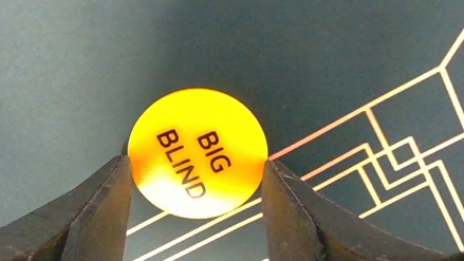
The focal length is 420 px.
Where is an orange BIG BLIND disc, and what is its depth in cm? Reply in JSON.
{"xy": [198, 150], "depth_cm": 14.2}
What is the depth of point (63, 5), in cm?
13.1
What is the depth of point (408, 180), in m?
0.154
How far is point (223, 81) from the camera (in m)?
0.141
